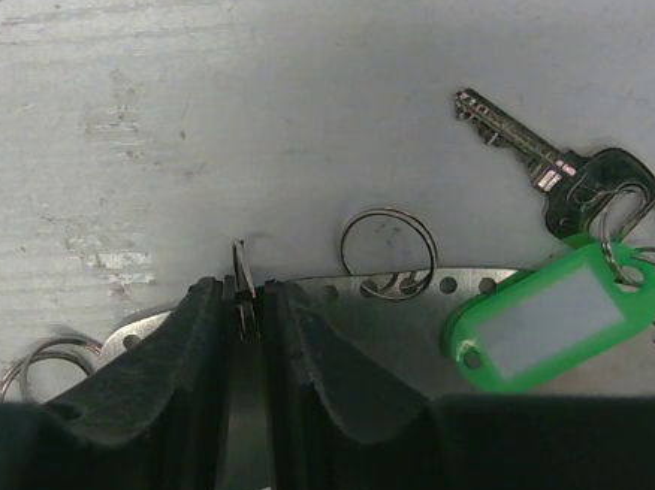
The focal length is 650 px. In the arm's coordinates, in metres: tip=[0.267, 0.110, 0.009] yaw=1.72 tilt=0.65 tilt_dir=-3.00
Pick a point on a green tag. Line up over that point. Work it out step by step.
Green tag: pixel (557, 315)
Spot straight below the gripper: (247, 284)
Offset right in the picture ≈ 0.071 m
Offset up in the picture ≈ -0.005 m
Picture right, in the arm's axes = (cos(yaw), sin(yaw)) = (cos(1.72), sin(1.72)) = (-0.149, 0.989)
Picture up, in the arm's axes = (-sin(yaw), cos(yaw)) = (-0.989, -0.149)
Move = offset right · picture right + offset up · picture up = 0.071 · (-0.149, 0.989) + (-0.005) · (-0.989, -0.149) = (-0.006, 0.071) m
Target = tip + move = (0.267, 0.110) + (-0.006, 0.071) = (0.261, 0.181) m
Length of the move = √((-0.006)² + 0.071²) = 0.071 m
Lined up before moving (within 0.02 m)? 0.071 ≥ 0.02, so no
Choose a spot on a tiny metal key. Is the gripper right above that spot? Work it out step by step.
Tiny metal key: pixel (574, 178)
Spot straight below the gripper: (247, 284)
Offset right in the picture ≈ 0.075 m
Offset up in the picture ≈ 0.026 m
Picture right, in the arm's axes = (cos(yaw), sin(yaw)) = (cos(1.72), sin(1.72)) = (-0.149, 0.989)
Picture up, in the arm's axes = (-sin(yaw), cos(yaw)) = (-0.989, -0.149)
Move = offset right · picture right + offset up · picture up = 0.075 · (-0.149, 0.989) + 0.026 · (-0.989, -0.149) = (-0.037, 0.070) m
Target = tip + move = (0.267, 0.110) + (-0.037, 0.070) = (0.230, 0.180) m
Length of the move = √((-0.037)² + 0.070²) = 0.079 m
Lined up (within 0.02 m)? 0.079 ≥ 0.02, so no
